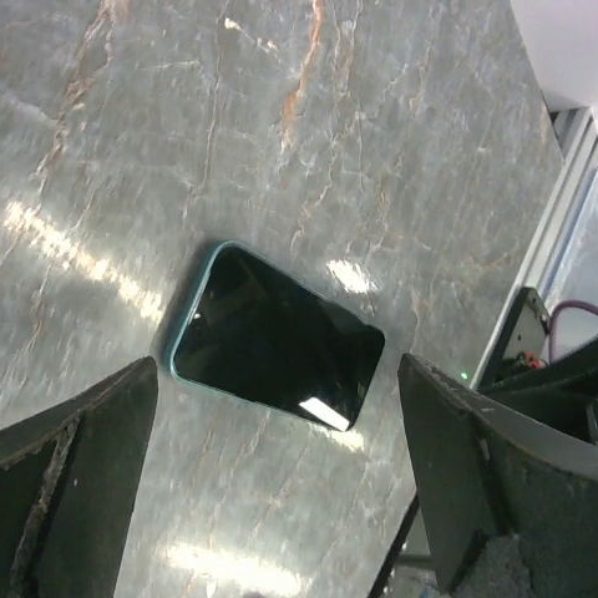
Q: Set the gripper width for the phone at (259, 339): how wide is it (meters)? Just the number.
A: 0.066
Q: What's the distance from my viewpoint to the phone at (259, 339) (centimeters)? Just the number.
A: 25.0
